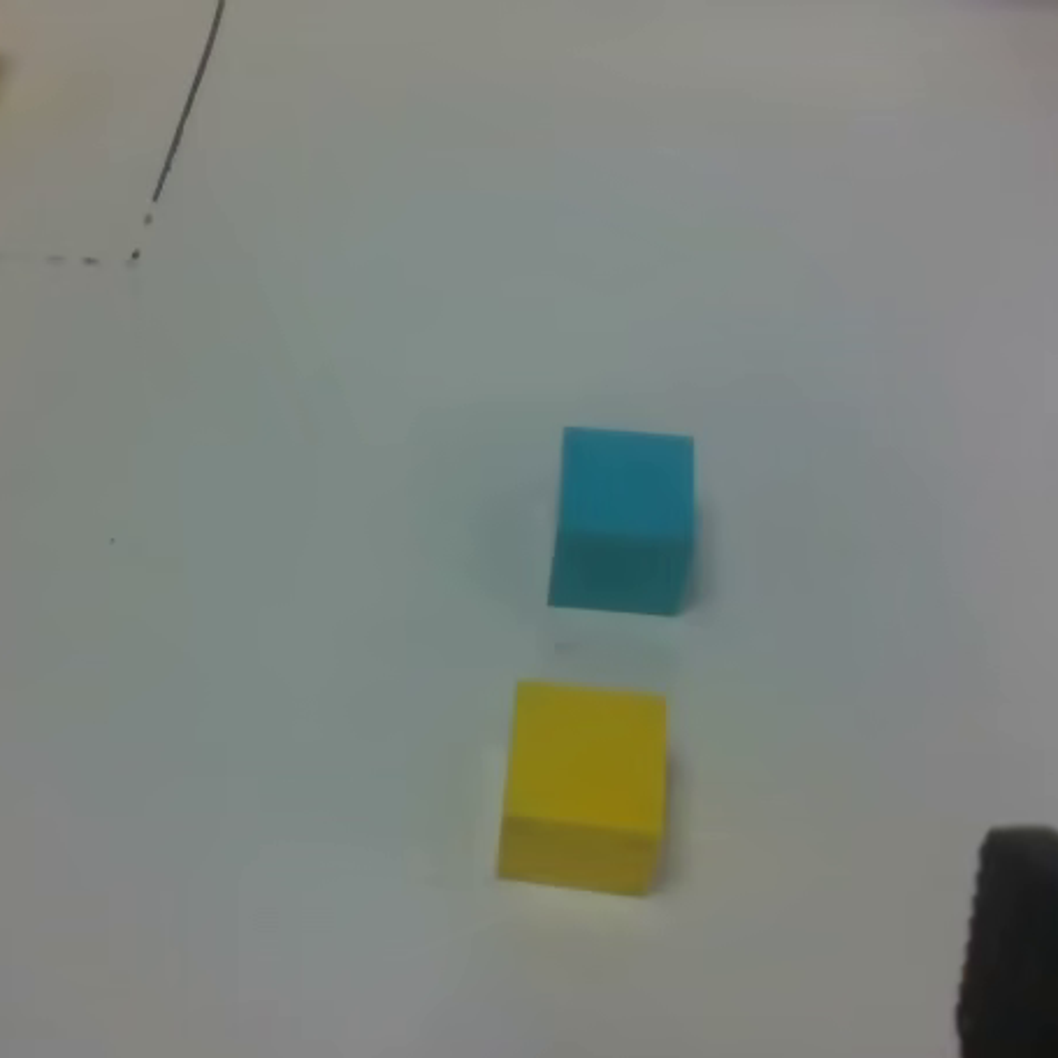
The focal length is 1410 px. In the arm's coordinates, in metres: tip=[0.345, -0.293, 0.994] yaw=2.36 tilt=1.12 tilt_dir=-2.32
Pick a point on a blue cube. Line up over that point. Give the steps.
Blue cube: at (620, 523)
Going straight down, the gripper lands: below the picture
Gap right in the picture: about 0.054 m
Gap up in the picture: about 0.217 m
Picture right, in the arm's axes = (cos(yaw), sin(yaw)) = (cos(2.36), sin(2.36)) = (-0.710, 0.704)
Picture up, in the arm's axes = (-sin(yaw), cos(yaw)) = (-0.704, -0.710)
Move = gap right * picture right + gap up * picture up = 0.054 * (-0.710, 0.704) + 0.217 * (-0.704, -0.710) = (-0.191, -0.116) m
New position = tip + move = (0.345, -0.293) + (-0.191, -0.116) = (0.154, -0.409) m
Distance to move = sqrt((-0.191)^2 + (-0.116)^2) = 0.223 m
Lined up already (within 0.02 m)? 0.223 >= 0.02, so no
